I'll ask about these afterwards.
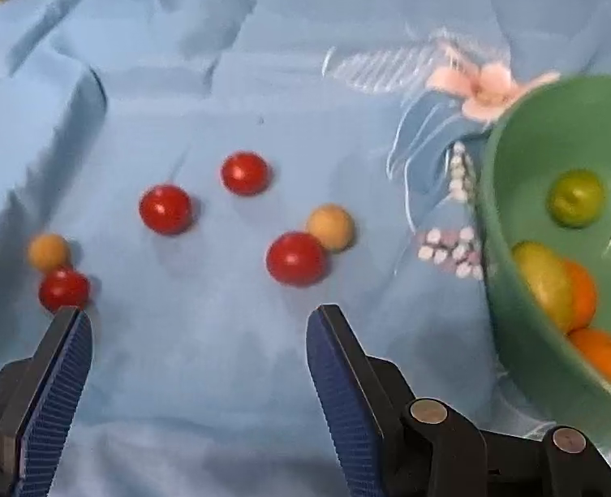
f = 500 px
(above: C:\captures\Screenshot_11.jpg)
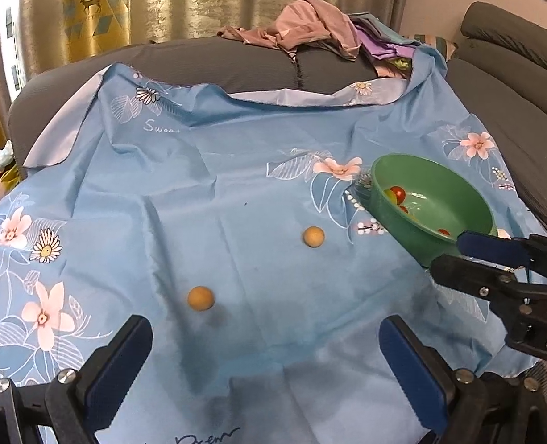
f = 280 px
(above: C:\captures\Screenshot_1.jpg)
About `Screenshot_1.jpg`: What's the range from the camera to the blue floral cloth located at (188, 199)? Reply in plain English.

Around 37 cm.

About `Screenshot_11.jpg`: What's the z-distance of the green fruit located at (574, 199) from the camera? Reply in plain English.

26 cm, roughly.

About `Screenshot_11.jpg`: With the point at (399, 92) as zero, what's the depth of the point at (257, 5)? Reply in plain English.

My estimate is 11 cm.

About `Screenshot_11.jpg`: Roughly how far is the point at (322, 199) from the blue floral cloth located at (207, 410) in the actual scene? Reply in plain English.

That's roughly 14 cm.

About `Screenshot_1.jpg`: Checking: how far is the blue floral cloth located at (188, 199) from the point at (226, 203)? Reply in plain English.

About 6 cm, straight-line.

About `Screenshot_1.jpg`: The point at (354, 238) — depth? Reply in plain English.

That's 34 cm.

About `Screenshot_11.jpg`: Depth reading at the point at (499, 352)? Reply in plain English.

21 cm, roughly.

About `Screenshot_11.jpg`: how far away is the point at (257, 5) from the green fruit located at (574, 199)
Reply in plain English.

It comes to 35 cm.

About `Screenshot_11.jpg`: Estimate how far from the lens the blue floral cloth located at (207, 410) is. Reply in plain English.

I'd say 22 cm.

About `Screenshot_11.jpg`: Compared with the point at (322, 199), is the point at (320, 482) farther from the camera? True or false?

False

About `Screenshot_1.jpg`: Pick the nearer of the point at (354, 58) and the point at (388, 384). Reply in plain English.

The point at (388, 384).

